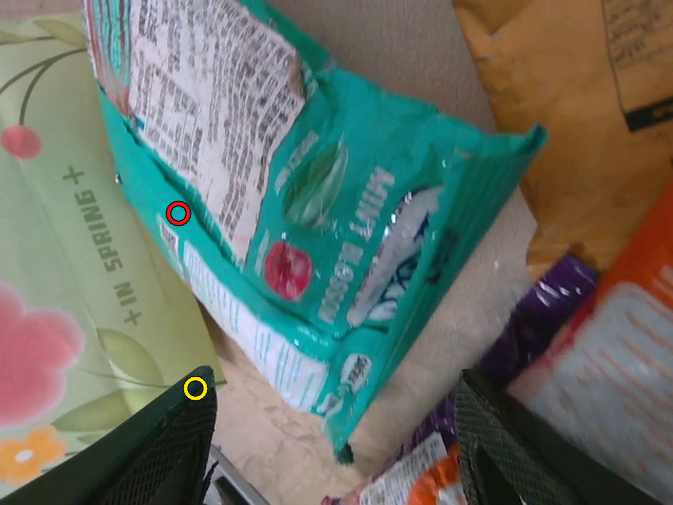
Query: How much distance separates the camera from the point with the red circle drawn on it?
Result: 0.12 m
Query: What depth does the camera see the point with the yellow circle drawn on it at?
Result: 0.08 m
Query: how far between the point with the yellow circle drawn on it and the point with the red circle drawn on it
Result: 0.05 m
